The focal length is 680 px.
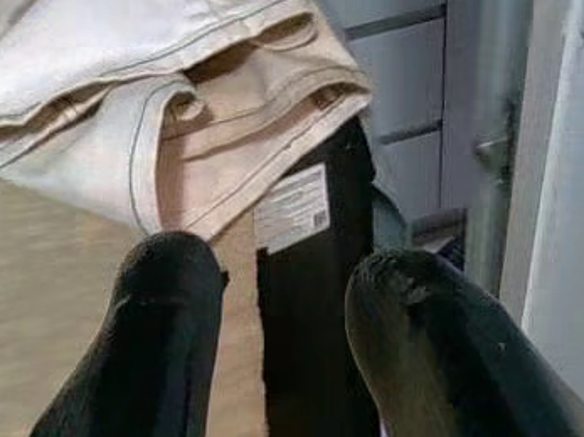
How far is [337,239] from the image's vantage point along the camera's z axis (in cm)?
41.8

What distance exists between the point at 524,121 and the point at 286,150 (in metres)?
0.115

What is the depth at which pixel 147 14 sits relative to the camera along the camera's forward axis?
317 mm

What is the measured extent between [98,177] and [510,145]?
205 mm

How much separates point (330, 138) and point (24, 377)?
214 mm

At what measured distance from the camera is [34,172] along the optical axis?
31.0cm

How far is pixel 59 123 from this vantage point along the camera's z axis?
1.017 ft

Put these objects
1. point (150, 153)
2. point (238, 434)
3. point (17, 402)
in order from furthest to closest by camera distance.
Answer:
1. point (238, 434)
2. point (17, 402)
3. point (150, 153)

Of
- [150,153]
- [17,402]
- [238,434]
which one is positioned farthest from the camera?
[238,434]

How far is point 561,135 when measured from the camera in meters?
0.329

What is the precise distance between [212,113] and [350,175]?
105 mm

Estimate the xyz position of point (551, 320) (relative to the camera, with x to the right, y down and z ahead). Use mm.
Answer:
(138, 55, 379)

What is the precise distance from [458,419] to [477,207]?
337 mm

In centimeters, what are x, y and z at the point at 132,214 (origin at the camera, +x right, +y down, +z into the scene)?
(-7.4, -0.2, 30.8)

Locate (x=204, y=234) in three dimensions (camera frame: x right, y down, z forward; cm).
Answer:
(-4.5, 0.8, 34.3)

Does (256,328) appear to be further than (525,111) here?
Yes

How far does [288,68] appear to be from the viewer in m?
0.335

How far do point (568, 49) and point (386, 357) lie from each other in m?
0.257

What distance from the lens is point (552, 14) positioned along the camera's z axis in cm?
30.3

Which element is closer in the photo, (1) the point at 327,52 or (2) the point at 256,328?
(1) the point at 327,52

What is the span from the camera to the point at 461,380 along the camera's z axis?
0.070 metres

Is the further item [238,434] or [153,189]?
[238,434]

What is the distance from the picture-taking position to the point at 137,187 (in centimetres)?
30.4
